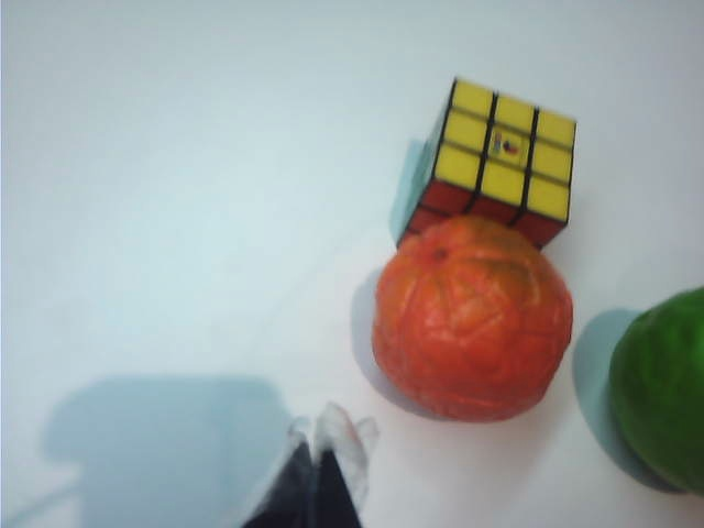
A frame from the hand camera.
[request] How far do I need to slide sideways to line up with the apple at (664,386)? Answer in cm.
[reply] 11.8 cm to the right.
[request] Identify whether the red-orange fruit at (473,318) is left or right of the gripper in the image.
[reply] Right.
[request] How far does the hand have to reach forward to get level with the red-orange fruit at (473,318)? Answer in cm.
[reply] 6.5 cm.
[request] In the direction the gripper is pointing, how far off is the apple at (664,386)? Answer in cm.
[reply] 7.4 cm.
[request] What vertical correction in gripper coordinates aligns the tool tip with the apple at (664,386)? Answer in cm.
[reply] 4.7 cm down.
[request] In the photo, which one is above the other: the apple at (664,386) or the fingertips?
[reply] The apple at (664,386).
